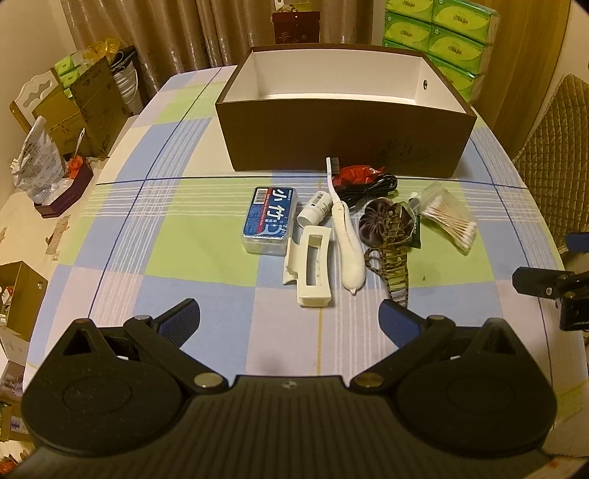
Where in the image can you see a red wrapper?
(355,173)

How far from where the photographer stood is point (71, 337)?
6.9 centimetres

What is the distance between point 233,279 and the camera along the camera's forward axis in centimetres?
32.8

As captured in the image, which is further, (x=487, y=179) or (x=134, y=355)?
(x=487, y=179)

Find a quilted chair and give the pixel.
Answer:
[560, 155]

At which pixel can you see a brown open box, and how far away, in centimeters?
[342, 135], 33.6 centimeters

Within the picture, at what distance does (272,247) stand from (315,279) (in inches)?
2.46

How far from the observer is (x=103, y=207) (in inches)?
17.12

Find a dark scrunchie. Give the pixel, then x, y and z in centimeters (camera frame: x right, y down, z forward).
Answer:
(379,221), at (9.4, -2.3, 29.0)

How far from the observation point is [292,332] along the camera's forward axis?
0.282m

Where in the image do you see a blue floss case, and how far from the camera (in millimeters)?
[268, 221], 316 millimeters

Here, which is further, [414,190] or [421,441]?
[414,190]

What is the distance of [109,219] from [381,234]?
1.449 feet

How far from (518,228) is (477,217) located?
7.4 cm

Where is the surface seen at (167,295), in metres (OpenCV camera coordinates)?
(-0.160, 0.068, 0.325)

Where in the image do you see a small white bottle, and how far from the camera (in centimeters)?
(315, 208), 32.6 centimeters

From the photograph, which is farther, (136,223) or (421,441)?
(136,223)

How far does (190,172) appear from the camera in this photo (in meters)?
0.431

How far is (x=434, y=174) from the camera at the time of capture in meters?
0.367

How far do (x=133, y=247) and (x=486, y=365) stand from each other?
437mm

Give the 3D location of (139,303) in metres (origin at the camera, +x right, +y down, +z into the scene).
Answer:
(-0.205, 0.081, 0.324)

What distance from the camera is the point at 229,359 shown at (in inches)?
10.80

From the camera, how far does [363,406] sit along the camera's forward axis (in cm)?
5.2
